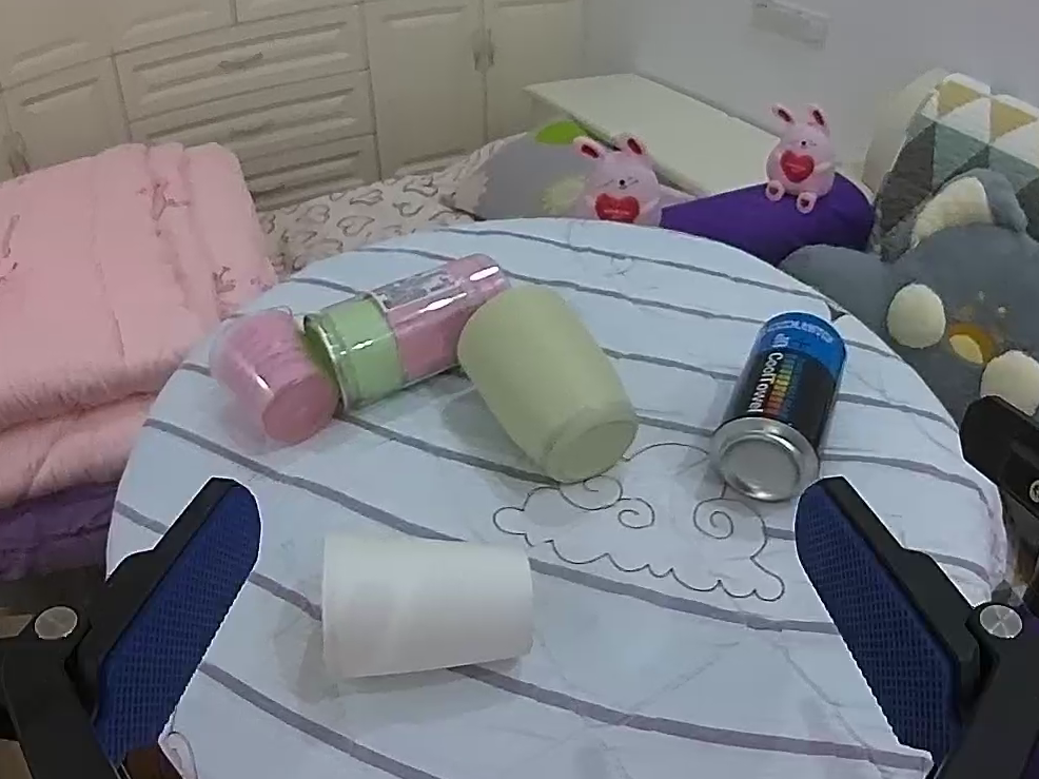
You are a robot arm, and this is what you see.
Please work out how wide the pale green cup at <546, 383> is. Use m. around 0.073 metres
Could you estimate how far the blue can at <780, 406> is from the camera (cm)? around 32.5 centimetres
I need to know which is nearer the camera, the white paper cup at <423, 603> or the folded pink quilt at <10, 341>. the white paper cup
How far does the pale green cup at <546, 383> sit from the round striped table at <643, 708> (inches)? around 7.0 inches
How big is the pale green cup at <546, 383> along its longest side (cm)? around 12.1 centimetres
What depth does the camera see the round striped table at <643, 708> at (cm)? around 24.3 centimetres
